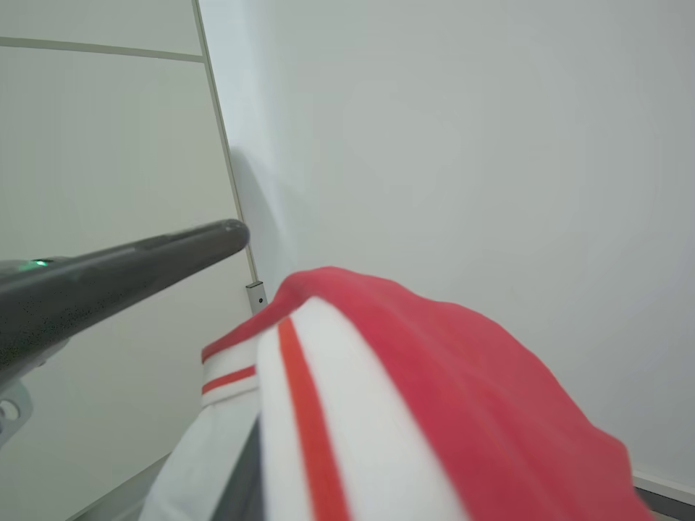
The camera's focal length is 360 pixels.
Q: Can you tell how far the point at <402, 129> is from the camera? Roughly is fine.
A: approx. 70 cm
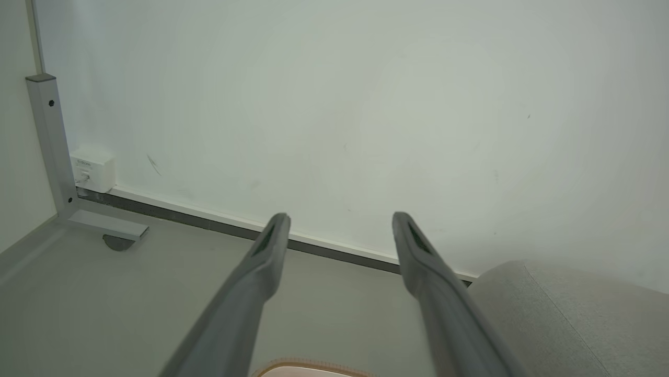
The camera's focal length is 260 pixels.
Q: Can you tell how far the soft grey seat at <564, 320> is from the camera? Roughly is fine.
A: approx. 44 cm
